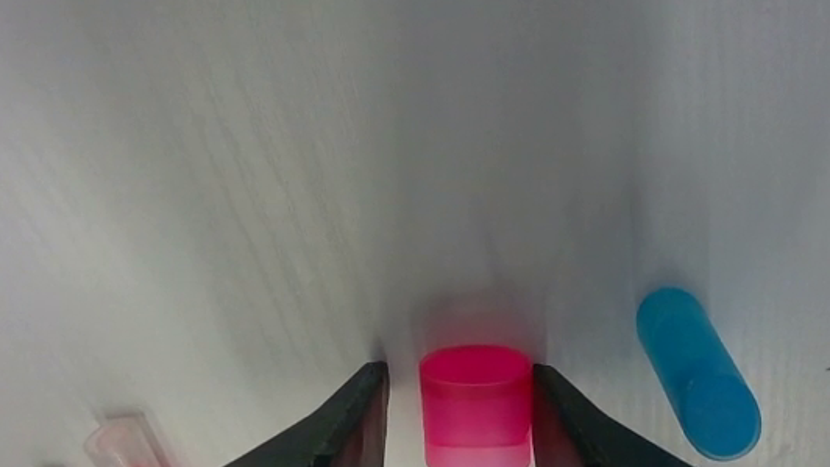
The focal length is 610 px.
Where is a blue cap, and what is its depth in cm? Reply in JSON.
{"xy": [698, 370], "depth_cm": 12.1}
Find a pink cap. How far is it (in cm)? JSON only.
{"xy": [475, 416], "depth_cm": 13.9}
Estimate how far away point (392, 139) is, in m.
0.12
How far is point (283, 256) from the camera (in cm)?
13.2
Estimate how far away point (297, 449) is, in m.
0.09
